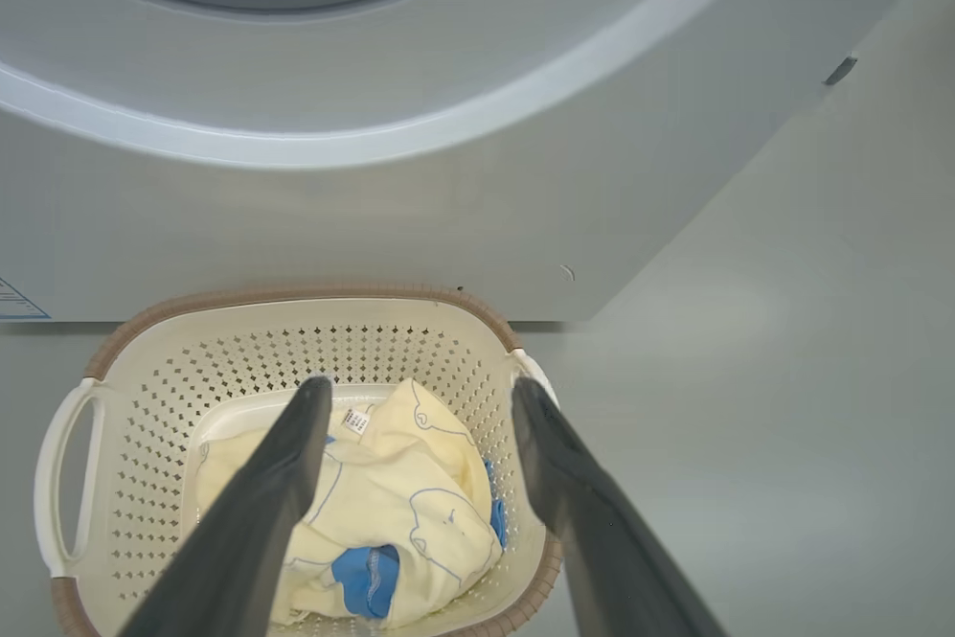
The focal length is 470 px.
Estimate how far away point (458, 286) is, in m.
0.399
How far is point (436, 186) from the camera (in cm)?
28.8
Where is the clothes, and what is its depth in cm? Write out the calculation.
Location: (402, 489)
Edge pixels: (371, 620), (443, 405)
Size in pixels = √((443 - 371)² + (620 - 405)²) = 227 px
True size ≈ 16.0 cm
Depth = focal length × true size / size in pixels = 470 × 16.0 / 227 = 33.1 cm
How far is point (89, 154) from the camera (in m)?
0.248
